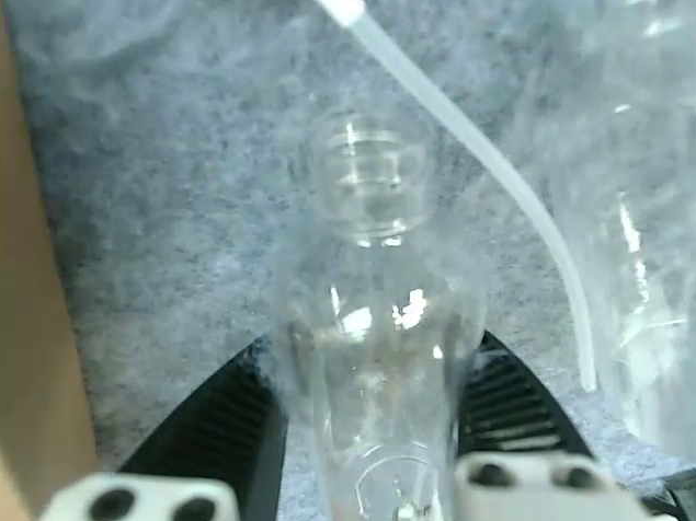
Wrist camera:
Operator: What distance is the surface at [677, 235] from the camera at?
Robot: Along the camera's viewing axis, the surface at [677, 235] is 115 mm out.
Operator: camera to the surface at [145, 331] distance pls
Robot: The depth at the surface at [145, 331] is 122 mm.
Operator: What's the range from the camera to the surface at [244, 451]?
Robot: The depth of the surface at [244, 451] is 89 mm.
Operator: Measure the straight-line distance from the surface at [278, 389] to the surface at [677, 235].
Robot: A string stretched from the surface at [278, 389] to the surface at [677, 235] would measure 98 mm.
Operator: I'd like the distance from the camera to the surface at [278, 389].
Robot: The camera is separated from the surface at [278, 389] by 111 mm.
Operator: Range to the surface at [54, 342]?
Robot: Looking through the camera, the surface at [54, 342] is about 103 mm away.
Operator: Camera-to-surface at [362, 74] range?
Robot: Looking through the camera, the surface at [362, 74] is about 82 mm away.
Operator: The surface at [362, 74] is how far from the surface at [77, 136]?
Robot: The distance from the surface at [77, 136] to the surface at [362, 74] is 50 mm.
